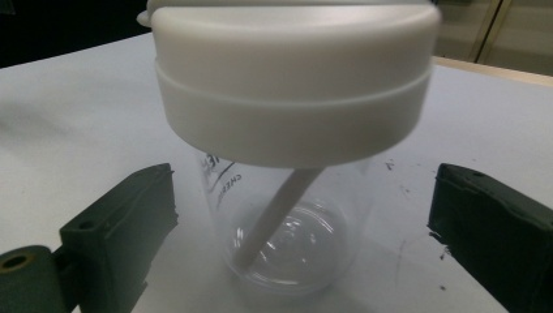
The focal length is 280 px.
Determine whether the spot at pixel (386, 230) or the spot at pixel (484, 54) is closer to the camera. the spot at pixel (386, 230)
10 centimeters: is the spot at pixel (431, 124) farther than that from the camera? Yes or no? yes
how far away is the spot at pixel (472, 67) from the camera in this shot 40.5 centimeters
